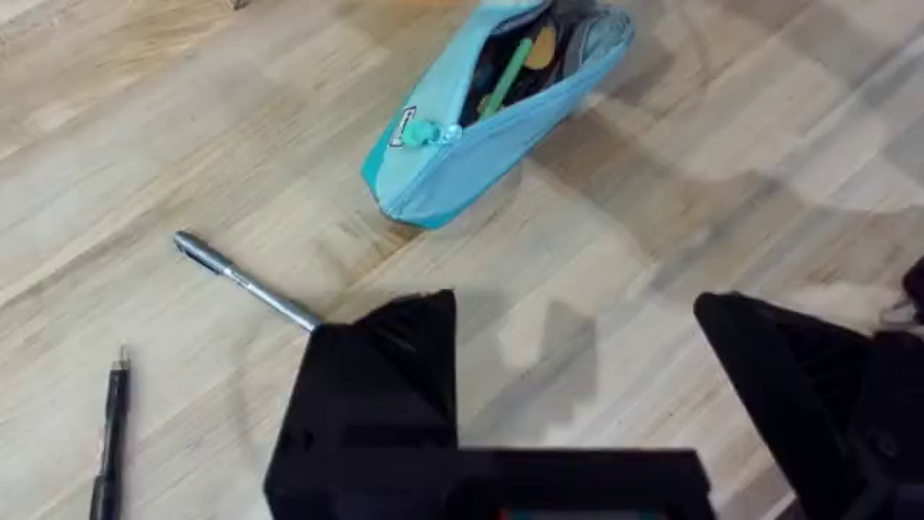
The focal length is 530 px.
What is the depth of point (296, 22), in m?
0.430
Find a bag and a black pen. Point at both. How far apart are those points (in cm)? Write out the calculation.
Bag: pixel (448, 149), depth ~ 33.4 cm
Black pen: pixel (107, 484), depth ~ 35.9 cm
Gap in the image plane ~ 32.3 cm
Depth gap = 35.9 - 33.4 = 2.5 cm
Straight-line distance = sqrt(gap in the image plane**2 + depth gap**2) = sqrt(32.3**2 + 2.5**2) = 32.4 cm
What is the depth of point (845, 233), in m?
0.471
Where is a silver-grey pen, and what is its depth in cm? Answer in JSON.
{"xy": [194, 247], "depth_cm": 38.6}
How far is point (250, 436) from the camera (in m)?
0.383
